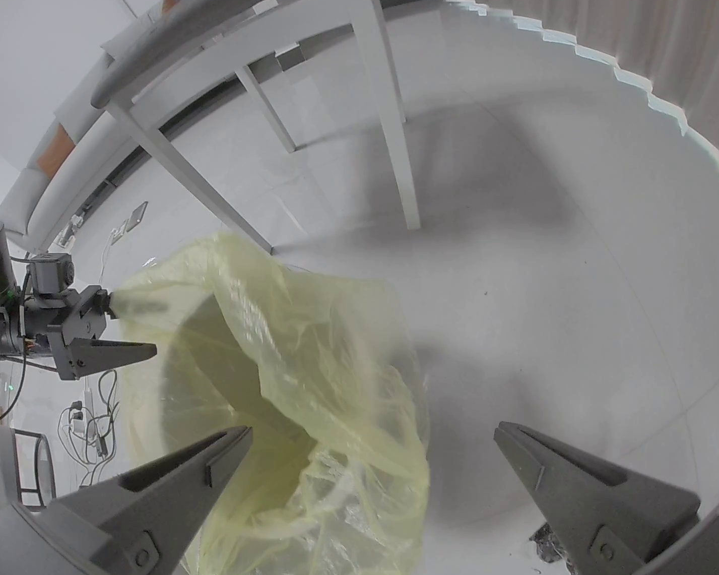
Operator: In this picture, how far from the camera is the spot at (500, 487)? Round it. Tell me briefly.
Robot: Depth: 0.27m.
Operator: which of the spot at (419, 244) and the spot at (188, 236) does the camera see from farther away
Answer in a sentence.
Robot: The spot at (188, 236) is further.
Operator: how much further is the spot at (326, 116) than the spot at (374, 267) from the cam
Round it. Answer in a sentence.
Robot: It's 0.30m deeper.
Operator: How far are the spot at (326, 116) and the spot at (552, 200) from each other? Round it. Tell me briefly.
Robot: Around 0.72m.
